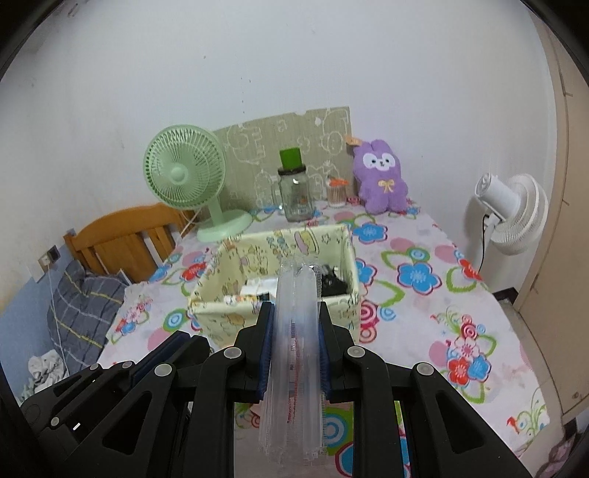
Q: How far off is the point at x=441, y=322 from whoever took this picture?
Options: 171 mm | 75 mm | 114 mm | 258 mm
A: 258 mm
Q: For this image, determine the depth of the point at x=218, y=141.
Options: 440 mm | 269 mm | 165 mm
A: 440 mm
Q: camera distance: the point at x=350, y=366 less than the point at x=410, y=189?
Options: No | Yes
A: Yes
